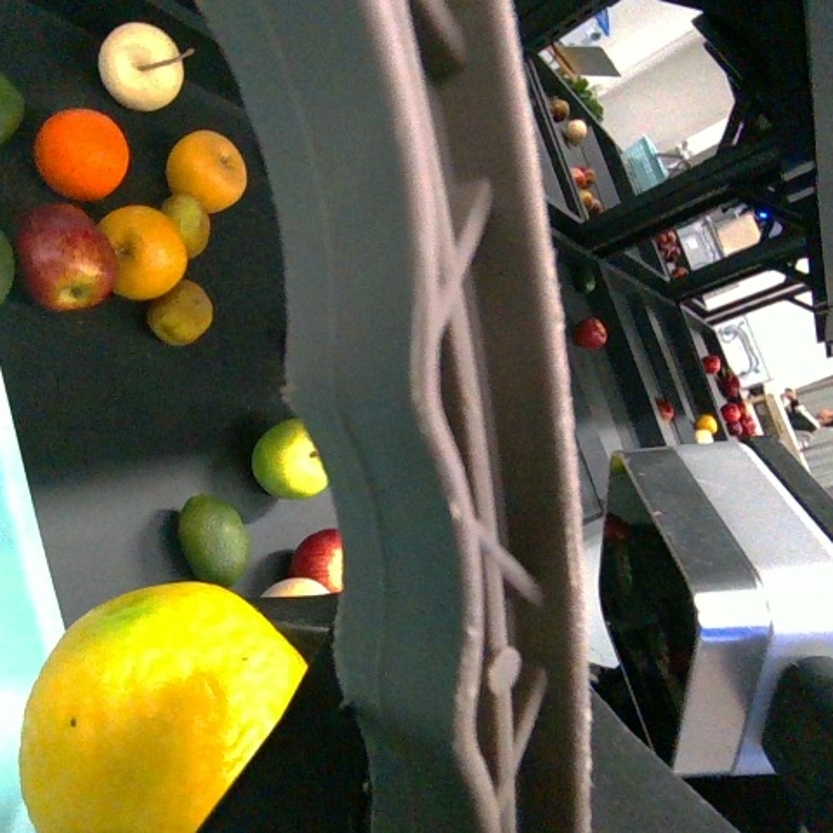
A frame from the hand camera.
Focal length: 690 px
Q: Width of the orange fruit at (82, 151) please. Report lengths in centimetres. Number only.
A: 7.7
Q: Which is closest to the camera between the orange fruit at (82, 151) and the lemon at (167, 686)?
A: lemon
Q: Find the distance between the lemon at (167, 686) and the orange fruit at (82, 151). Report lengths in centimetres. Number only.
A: 57.3
